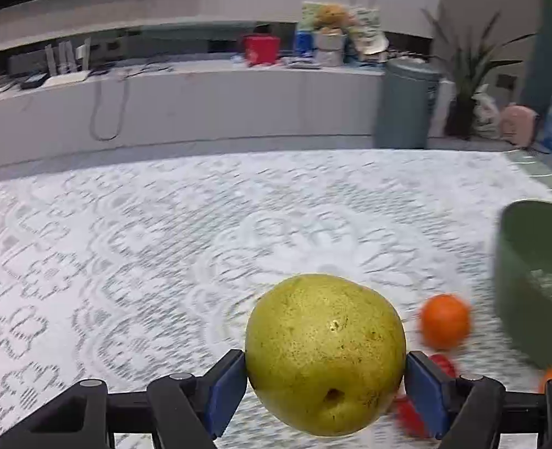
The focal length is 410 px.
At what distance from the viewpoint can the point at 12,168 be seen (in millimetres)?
1529

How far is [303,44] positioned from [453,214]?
5.224ft

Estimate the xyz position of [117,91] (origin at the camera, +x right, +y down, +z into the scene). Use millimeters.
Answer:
(-653, -545, 1530)

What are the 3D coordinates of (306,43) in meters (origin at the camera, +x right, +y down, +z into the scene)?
(0.124, -0.864, 1.819)

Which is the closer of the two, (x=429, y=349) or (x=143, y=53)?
(x=429, y=349)

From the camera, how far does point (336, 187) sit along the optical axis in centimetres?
51.9

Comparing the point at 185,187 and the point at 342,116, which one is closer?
the point at 185,187

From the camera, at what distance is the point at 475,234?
44.1 cm

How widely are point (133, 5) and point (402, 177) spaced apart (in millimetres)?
1595

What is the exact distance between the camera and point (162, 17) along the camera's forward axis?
1.64 meters

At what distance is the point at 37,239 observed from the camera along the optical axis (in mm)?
400

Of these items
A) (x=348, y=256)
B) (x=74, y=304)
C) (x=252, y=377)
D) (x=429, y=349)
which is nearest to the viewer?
(x=252, y=377)

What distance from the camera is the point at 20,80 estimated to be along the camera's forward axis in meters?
1.56

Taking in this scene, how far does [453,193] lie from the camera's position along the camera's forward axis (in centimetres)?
52.7

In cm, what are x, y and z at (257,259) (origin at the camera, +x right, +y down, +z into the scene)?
(-1.7, 3.2, 38.5)

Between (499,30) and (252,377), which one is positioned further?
(499,30)

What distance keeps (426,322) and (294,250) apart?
0.503 feet

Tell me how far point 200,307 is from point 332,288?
213mm

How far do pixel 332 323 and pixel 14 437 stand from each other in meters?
0.10

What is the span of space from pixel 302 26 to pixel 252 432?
189.3 centimetres

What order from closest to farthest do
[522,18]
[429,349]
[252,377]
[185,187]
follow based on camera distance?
[252,377] < [429,349] < [185,187] < [522,18]

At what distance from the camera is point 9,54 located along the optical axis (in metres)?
1.53

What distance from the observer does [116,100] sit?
1.55 metres
